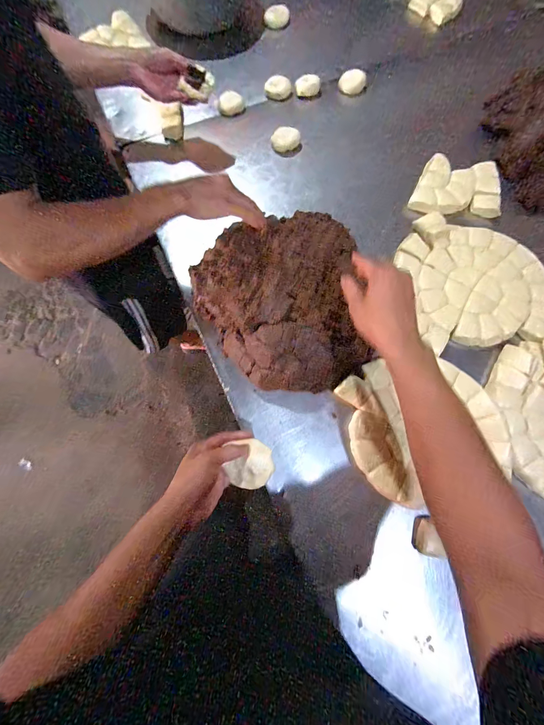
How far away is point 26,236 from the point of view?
388 mm

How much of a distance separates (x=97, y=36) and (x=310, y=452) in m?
1.109

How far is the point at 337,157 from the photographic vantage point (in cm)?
72.6

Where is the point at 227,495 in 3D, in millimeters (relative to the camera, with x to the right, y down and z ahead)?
(-72, 218, 504)

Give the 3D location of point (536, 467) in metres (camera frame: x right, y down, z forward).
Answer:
(0.445, 0.176, 0.519)

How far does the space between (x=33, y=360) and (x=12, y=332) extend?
0.158 feet

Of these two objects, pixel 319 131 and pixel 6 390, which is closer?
pixel 6 390

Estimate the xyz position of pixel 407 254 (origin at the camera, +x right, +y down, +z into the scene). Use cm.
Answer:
(28.2, -22.5, 64.4)

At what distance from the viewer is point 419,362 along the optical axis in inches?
13.21

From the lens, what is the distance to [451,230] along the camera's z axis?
650mm

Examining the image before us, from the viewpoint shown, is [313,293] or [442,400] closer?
[442,400]

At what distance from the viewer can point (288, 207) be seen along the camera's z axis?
2.190ft

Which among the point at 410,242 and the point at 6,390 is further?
the point at 410,242

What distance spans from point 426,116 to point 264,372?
0.789 meters

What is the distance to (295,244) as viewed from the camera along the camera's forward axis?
528 millimetres

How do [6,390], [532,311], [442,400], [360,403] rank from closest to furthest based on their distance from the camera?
1. [442,400]
2. [6,390]
3. [360,403]
4. [532,311]

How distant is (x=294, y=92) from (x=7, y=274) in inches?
30.81

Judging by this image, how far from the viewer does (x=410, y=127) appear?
30.21 inches

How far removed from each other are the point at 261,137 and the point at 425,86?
45.1 cm

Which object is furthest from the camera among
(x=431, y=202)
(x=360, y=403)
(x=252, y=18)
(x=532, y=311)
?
(x=252, y=18)

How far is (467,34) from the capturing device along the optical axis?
0.833m

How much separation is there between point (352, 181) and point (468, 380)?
0.506 metres

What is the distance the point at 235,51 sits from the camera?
85.1 cm
